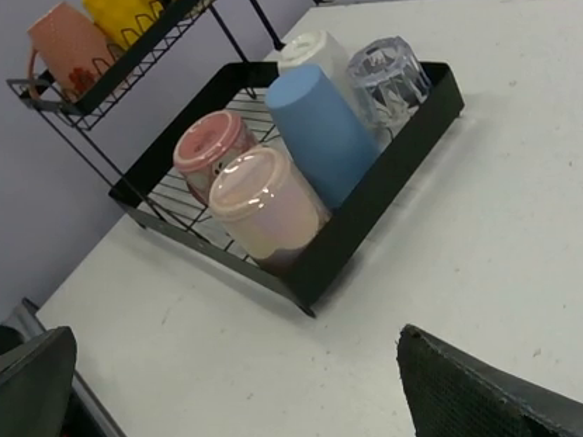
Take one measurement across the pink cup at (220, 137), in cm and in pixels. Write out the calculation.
Real size ≈ 8.5 cm
Edge pixels: (185, 180), (239, 115)
Size in the image = √((239 - 185)² + (180 - 115)²) = 85 px
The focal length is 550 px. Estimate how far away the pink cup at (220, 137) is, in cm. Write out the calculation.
Distance = focal length × real size / size in the image = 550 × 8.5 / 85 = 55.0 cm
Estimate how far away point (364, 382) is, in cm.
45.9
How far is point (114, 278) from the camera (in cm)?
77.5
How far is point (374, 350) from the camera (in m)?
0.473
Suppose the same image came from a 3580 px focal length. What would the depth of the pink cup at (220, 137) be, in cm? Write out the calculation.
Distance = focal length × real size / size in the image = 3580 × 8.5 / 85 = 358.0 cm
